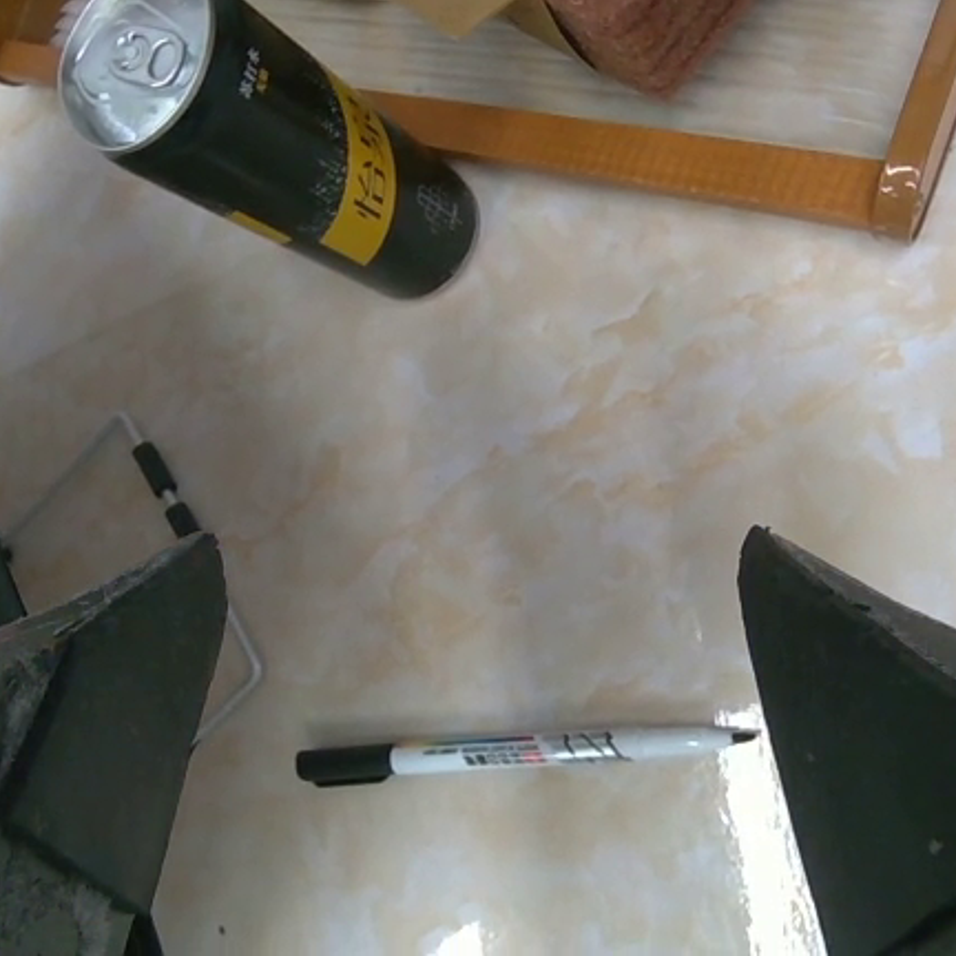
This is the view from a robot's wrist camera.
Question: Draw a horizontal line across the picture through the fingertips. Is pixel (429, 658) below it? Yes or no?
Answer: Yes

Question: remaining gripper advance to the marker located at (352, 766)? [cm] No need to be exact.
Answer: 3cm

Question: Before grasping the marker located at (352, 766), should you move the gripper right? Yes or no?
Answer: No

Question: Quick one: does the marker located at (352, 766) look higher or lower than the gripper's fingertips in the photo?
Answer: Lower

